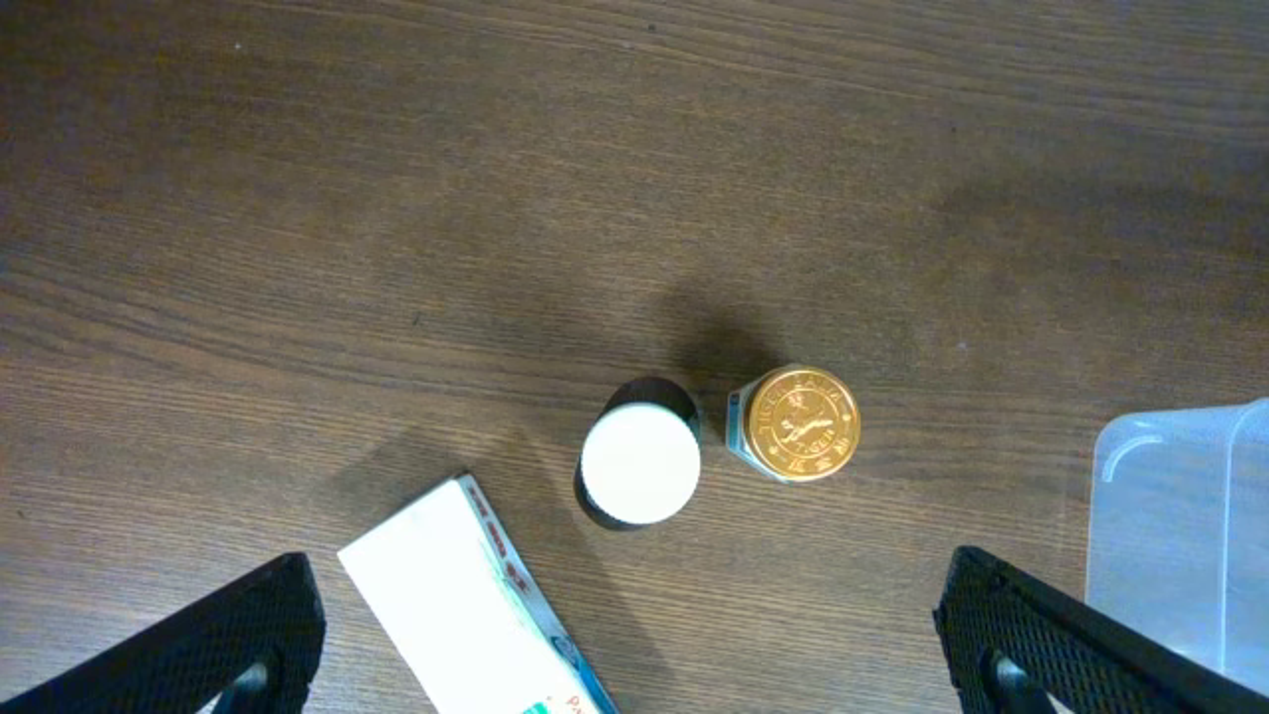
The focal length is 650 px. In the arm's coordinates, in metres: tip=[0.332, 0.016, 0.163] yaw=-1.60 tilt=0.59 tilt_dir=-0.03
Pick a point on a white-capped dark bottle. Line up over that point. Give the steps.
White-capped dark bottle: pixel (639, 463)
Spot straight below the gripper: (632, 527)
Error right in the picture ≈ 0.002 m
Error up in the picture ≈ 0.017 m
Picture right, in the arm's axes = (cos(yaw), sin(yaw)) = (cos(-1.60), sin(-1.60)) = (-0.029, -1.000)
Picture up, in the arm's axes = (-sin(yaw), cos(yaw)) = (1.000, -0.029)
Move = error right × picture right + error up × picture up = 0.002 × (-0.029, -1.000) + 0.017 × (1.000, -0.029) = (0.017, -0.002) m
New position = tip + move = (0.332, 0.016) + (0.017, -0.002) = (0.349, 0.014) m
Distance to move = √(0.017² + (-0.002)²) = 0.017 m
Lined up already (within 0.02 m)? 0.017 < 0.02, so yes
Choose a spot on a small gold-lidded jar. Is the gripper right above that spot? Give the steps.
Small gold-lidded jar: pixel (794, 421)
Spot straight below the gripper: (632, 527)
Error right in the picture ≈ 0.054 m
Error up in the picture ≈ 0.030 m
Picture right, in the arm's axes = (cos(yaw), sin(yaw)) = (cos(-1.60), sin(-1.60)) = (-0.029, -1.000)
Picture up, in the arm's axes = (-sin(yaw), cos(yaw)) = (1.000, -0.029)
Move = error right × picture right + error up × picture up = 0.054 × (-0.029, -1.000) + 0.030 × (1.000, -0.029) = (0.028, -0.055) m
New position = tip + move = (0.332, 0.016) + (0.028, -0.055) = (0.360, -0.039) m
Distance to move = √(0.028² + (-0.055)²) = 0.062 m
Lined up (within 0.02 m)? 0.062 ≥ 0.02, so no
